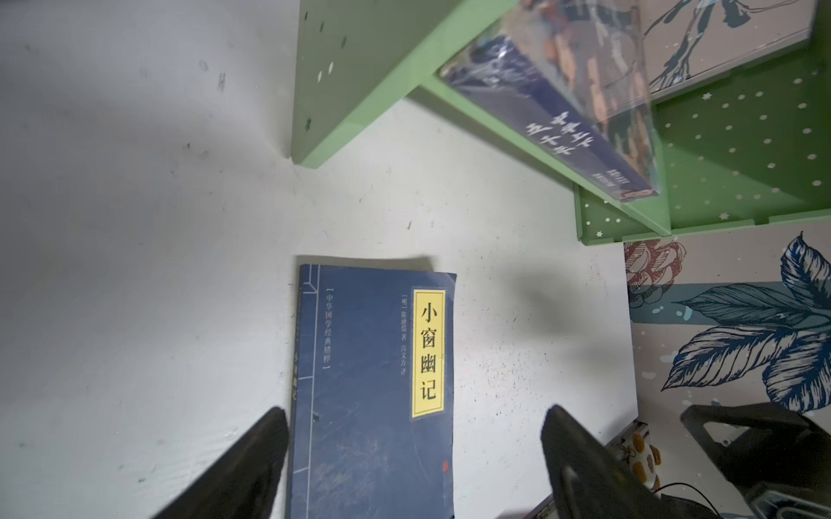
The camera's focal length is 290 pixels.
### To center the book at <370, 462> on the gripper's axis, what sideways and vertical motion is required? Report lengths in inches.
Go 1.1 in left and 4.9 in down.

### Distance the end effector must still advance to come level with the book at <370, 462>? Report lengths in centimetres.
5.9 cm from the fingertips.

